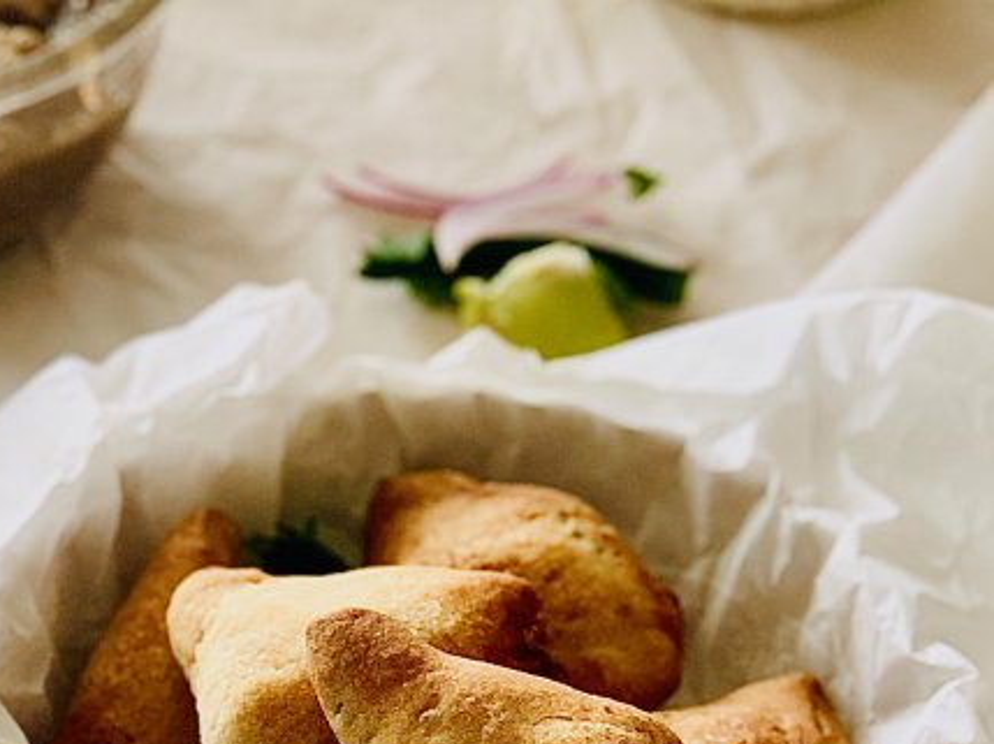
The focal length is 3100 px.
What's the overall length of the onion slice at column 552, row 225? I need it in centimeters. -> 6.9 centimeters
